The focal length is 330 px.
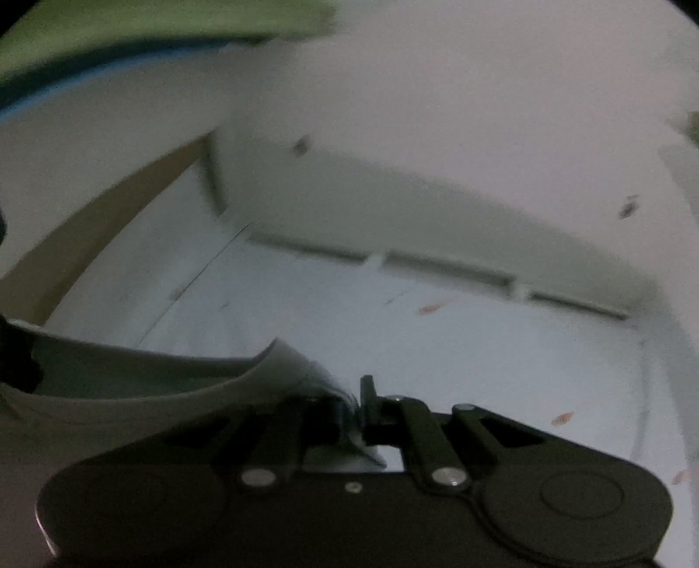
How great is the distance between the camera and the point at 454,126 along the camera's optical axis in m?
0.88

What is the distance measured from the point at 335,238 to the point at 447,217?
1.526 ft

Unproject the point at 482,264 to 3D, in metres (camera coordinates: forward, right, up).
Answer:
(1.164, 0.484, 0.147)

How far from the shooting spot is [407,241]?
1.21 metres

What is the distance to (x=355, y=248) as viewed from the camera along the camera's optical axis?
1.31 metres

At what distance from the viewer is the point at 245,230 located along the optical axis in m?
1.43

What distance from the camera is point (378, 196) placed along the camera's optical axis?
1135 millimetres

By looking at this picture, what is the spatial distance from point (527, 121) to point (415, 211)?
518 mm

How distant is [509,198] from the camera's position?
96.4cm

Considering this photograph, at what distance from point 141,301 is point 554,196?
153.1cm

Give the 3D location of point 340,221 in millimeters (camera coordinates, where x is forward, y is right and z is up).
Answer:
(1257, -60, 323)

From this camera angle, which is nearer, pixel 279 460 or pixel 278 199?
pixel 279 460

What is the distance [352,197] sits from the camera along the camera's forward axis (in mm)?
1172

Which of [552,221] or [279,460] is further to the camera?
[552,221]

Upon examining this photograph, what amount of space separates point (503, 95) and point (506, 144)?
16.1cm

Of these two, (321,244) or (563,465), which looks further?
(321,244)

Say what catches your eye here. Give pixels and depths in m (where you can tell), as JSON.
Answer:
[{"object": "light garment", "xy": [144, 385]}, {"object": "pale wall", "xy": [437, 109], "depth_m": 0.865}]

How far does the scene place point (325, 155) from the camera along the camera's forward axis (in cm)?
109.5
